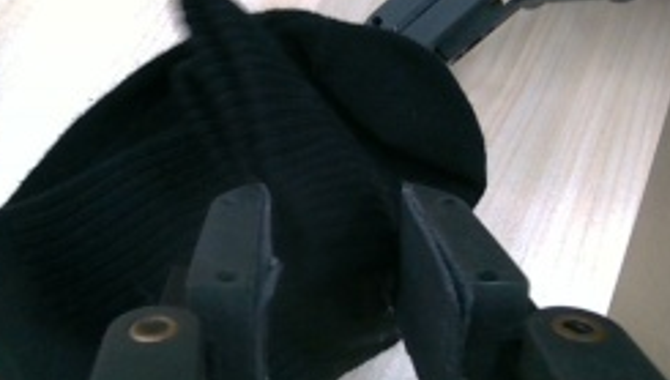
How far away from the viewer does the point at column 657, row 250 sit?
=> It's about 30.7cm away.
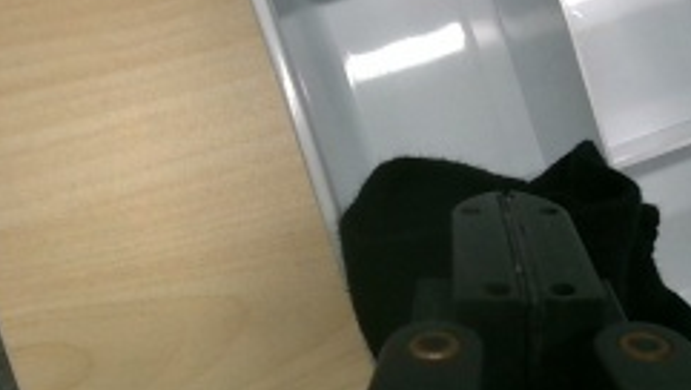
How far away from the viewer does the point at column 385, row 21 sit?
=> It's about 18.9cm away.
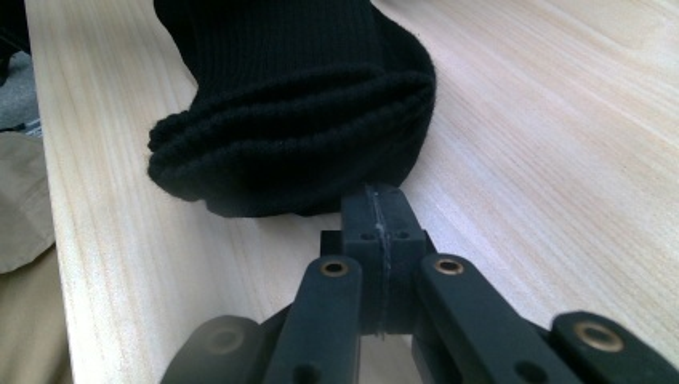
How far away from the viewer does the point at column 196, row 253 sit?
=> It's about 11.7cm away.
